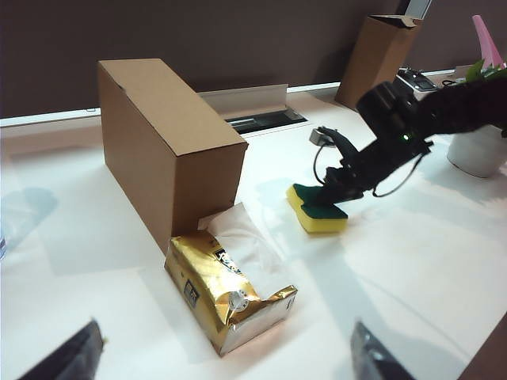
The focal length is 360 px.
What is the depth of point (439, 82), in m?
1.474
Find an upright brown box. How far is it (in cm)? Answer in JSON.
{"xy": [167, 142], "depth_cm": 37.8}
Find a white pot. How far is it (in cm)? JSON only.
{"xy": [475, 151], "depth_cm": 84.8}
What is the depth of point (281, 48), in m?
0.880
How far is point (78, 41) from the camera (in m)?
0.591
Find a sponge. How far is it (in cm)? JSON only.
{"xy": [321, 214], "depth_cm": 57.7}
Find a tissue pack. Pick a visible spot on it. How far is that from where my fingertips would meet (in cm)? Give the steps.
Where the fingertips would meet: pixel (225, 335), depth ≈ 9.5 cm
Tissue pack: pixel (226, 289), depth ≈ 38.6 cm
Forward = object depth - fingertip depth = 38.6 - 9.5 = 29.1 cm
Right of the fingertips ≈ -2.7 cm
Down from the fingertips ≈ 6.8 cm
Total distance = sqrt(forward^2 + right^2 + down^2) = sqrt(29.1^2 + (-2.7)^2 + 6.8^2) = 30.0 cm
